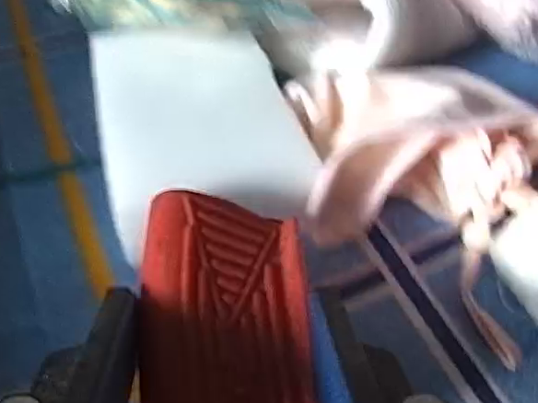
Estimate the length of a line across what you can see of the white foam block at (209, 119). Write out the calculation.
Real size ≈ 5.7 cm
Edge pixels: (101, 154), (283, 97)
Size in pixels = √((283 - 101)² + (154 - 97)²) = 191 px
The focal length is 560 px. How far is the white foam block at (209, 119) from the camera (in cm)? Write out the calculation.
Distance from the camera = focal length · real size / size in pixels = 560 · 5.7 / 191 = 16.7 cm
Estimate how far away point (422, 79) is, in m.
0.160
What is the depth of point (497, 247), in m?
0.138
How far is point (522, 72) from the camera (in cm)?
22.4
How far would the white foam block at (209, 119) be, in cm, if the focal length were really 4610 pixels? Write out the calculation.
Distance from the camera = focal length · real size / size in pixels = 4610 · 5.7 / 191 = 137.6 cm
